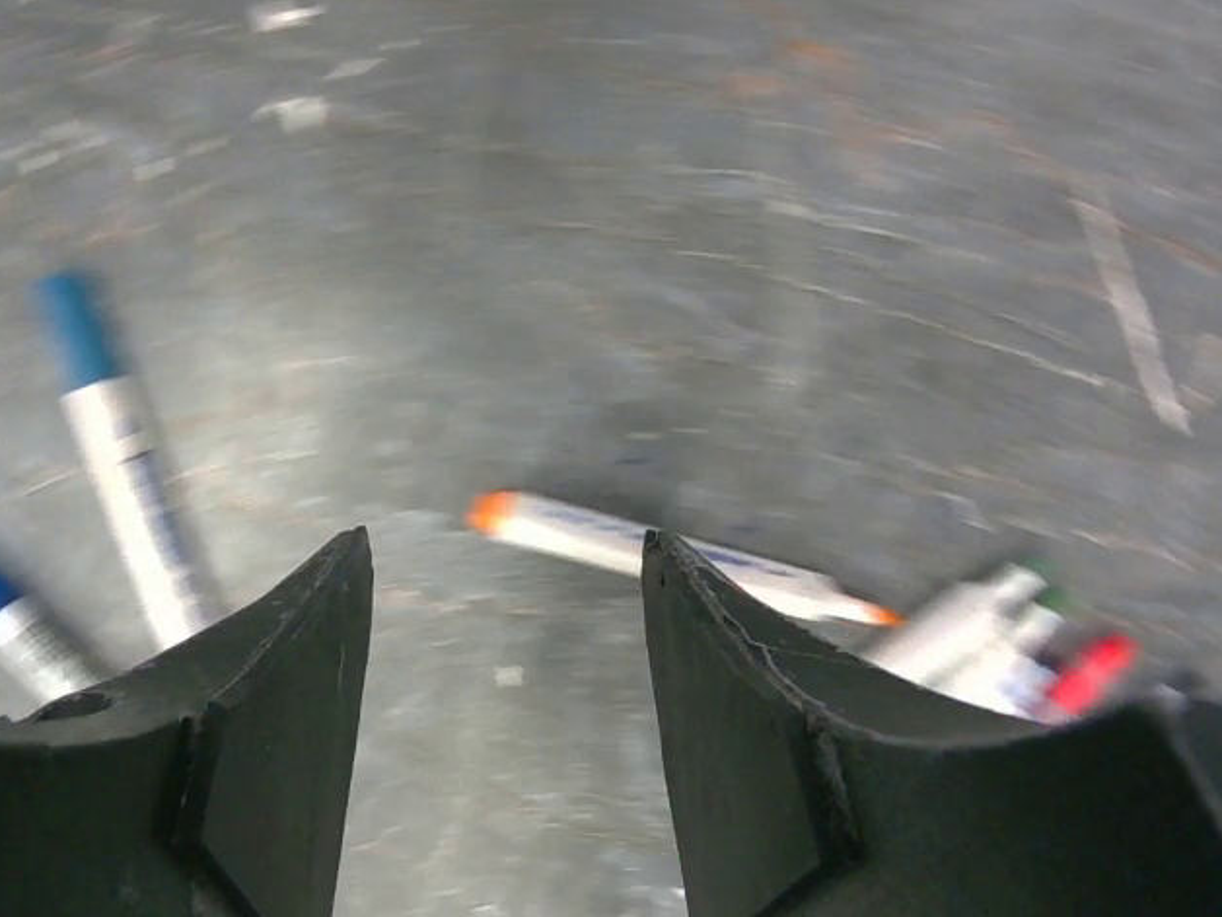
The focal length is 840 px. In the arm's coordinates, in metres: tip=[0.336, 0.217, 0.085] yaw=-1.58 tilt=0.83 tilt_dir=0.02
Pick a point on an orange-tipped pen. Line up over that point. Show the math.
Orange-tipped pen: pixel (590, 534)
Spot straight below the gripper: (517, 500)
Offset right in the picture ≈ 0.019 m
Offset up in the picture ≈ -0.009 m
Picture right, in the arm's axes = (cos(yaw), sin(yaw)) = (cos(-1.58), sin(-1.58)) = (-0.009, -1.000)
Picture up, in the arm's axes = (-sin(yaw), cos(yaw)) = (1.000, -0.009)
Move = offset right × picture right + offset up × picture up = 0.019 × (-0.009, -1.000) + (-0.009) × (1.000, -0.009) = (-0.009, -0.019) m
Target = tip + move = (0.336, 0.217) + (-0.009, -0.019) = (0.327, 0.198) m
Distance to move = √((-0.009)² + (-0.019)²) = 0.021 m
Lined up already (within 0.02 m)? 0.021 ≥ 0.02, so no
